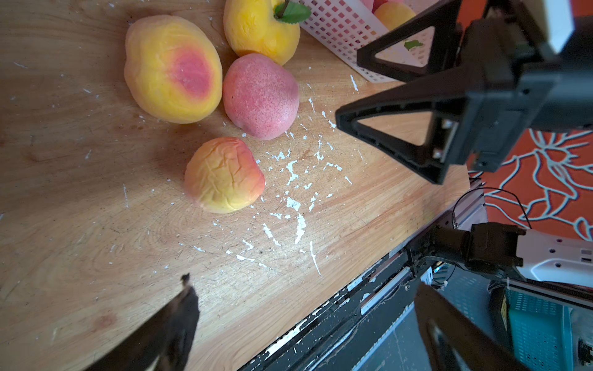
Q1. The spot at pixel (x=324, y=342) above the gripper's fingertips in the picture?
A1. no

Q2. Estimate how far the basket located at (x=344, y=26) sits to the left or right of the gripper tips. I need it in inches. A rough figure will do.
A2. right: 2

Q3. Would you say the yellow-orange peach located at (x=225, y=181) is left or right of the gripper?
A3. left

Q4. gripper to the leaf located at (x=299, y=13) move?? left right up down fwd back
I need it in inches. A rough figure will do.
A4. left: 0, up: 5 and forward: 7

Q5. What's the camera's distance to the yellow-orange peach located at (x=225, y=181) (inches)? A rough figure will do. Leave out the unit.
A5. 7

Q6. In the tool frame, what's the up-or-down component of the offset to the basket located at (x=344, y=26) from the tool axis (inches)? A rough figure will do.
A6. up: 5

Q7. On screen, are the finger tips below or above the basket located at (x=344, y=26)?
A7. below

